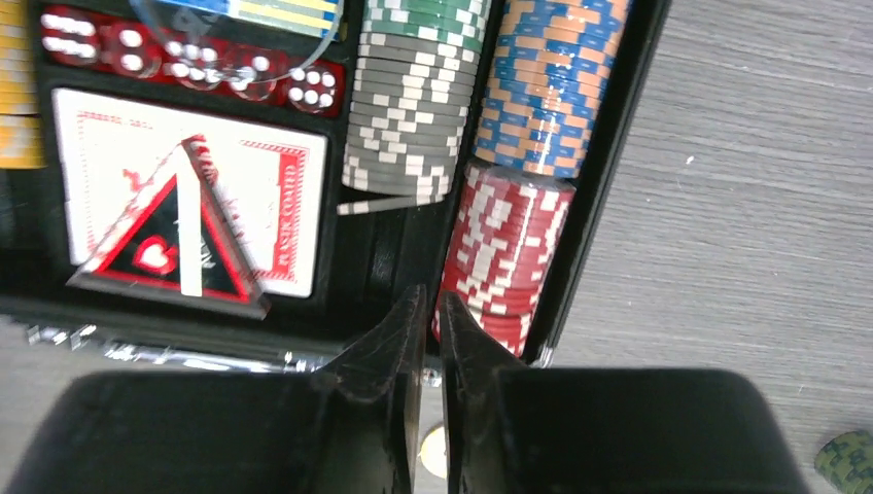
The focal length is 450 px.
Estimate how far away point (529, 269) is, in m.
0.16
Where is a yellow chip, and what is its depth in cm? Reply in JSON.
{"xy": [26, 128], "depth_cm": 14.7}
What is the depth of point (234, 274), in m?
0.17
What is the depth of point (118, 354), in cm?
20.5
